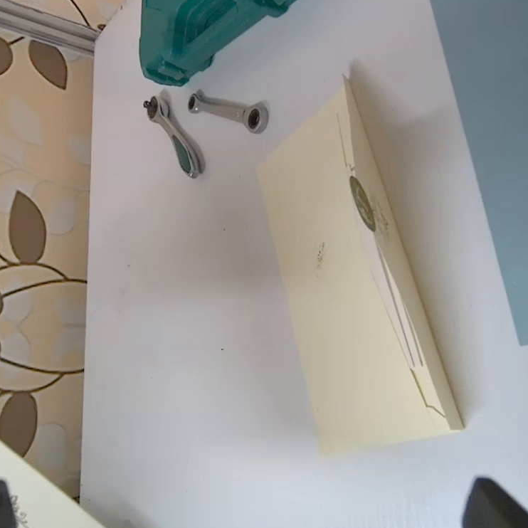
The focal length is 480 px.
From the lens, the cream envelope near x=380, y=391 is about 29.4 centimetres away.
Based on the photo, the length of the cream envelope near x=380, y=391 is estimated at 21.4 centimetres.
